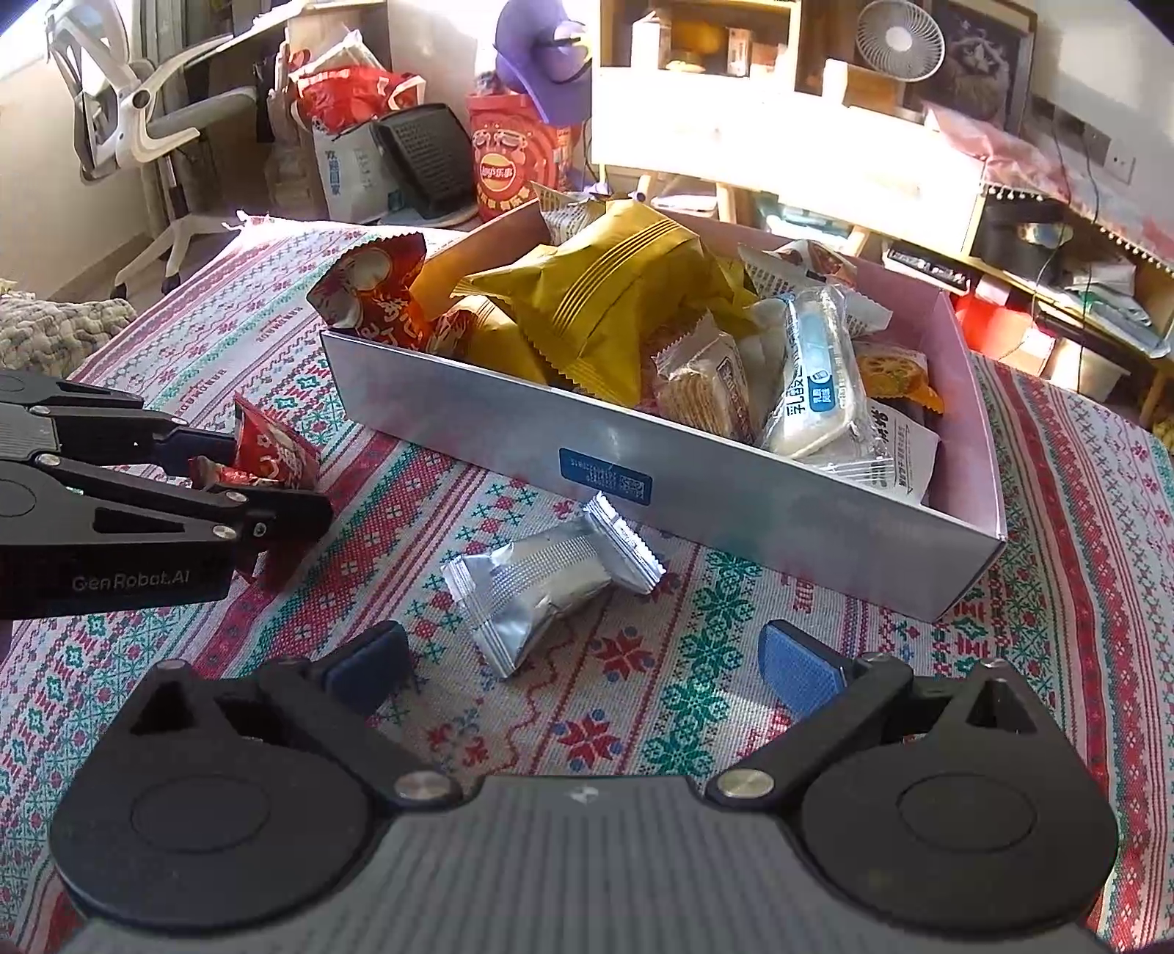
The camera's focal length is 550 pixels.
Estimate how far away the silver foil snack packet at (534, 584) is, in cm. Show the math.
Actual span ≈ 5.5 cm
Edge pixels: (468, 625), (630, 528)
Span in the image = √((630 - 468)² + (625 - 528)²) = 189 px
Distance = focal length × actual span / span in the image = 550 × 5.5 / 189 = 16.0 cm
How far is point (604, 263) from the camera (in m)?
0.170
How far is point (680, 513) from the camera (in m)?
0.170
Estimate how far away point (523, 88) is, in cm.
94.8
